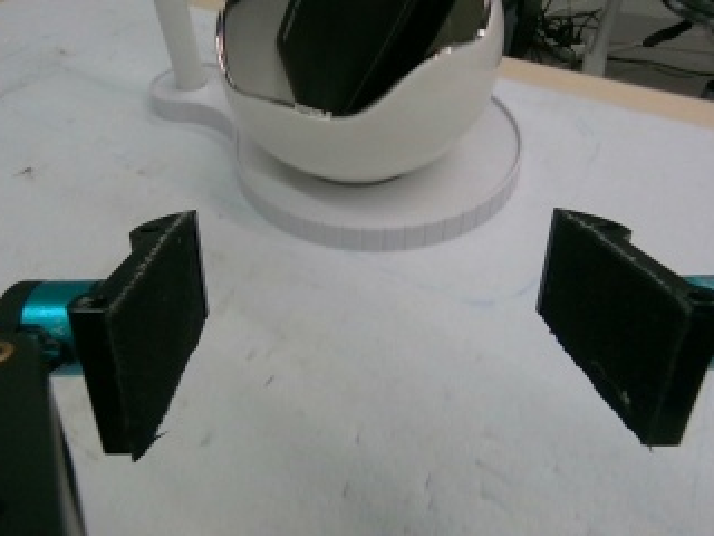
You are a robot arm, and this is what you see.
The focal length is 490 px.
(1) Figure out whether the surface at x=161, y=233 or the bowl at x=364, y=123 is nearer the camera. Format: JSON
Solution: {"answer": "surface at x=161, y=233"}
(2) am i right that the surface at x=469, y=472 is further from camera than the surface at x=695, y=170
Format: JSON
Solution: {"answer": false}
(3) Let me know the depth of the surface at x=201, y=391. (Unit: cm) A rough figure will do. Format: JSON
Solution: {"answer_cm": 19}
